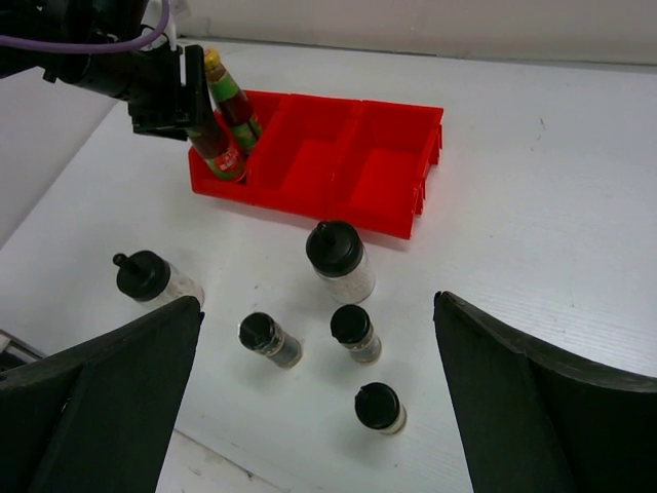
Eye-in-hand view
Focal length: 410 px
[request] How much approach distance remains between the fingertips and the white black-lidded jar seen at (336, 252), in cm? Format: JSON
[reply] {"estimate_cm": 19.8}
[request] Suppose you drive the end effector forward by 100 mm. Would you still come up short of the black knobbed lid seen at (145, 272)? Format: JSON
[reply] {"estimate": true}
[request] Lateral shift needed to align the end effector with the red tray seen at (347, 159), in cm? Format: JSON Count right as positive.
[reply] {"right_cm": 3.1}
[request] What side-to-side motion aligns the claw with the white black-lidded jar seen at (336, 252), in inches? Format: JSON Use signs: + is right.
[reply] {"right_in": 0.5}
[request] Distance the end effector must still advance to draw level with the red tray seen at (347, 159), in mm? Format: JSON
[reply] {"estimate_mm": 374}
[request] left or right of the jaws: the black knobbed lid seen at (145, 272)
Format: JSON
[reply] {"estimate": "left"}
